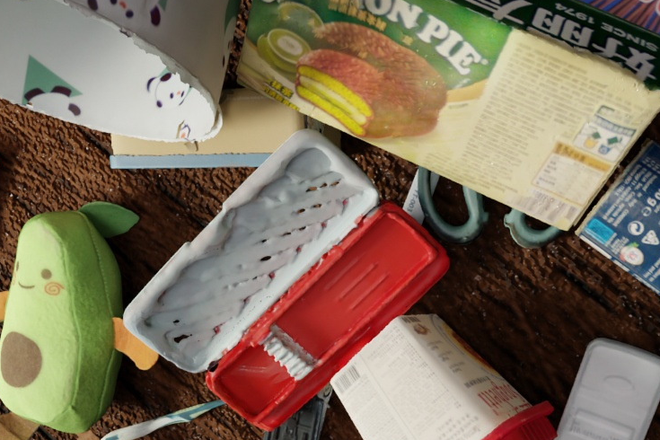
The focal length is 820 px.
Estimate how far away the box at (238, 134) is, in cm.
62.6
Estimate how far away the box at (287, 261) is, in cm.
59.6
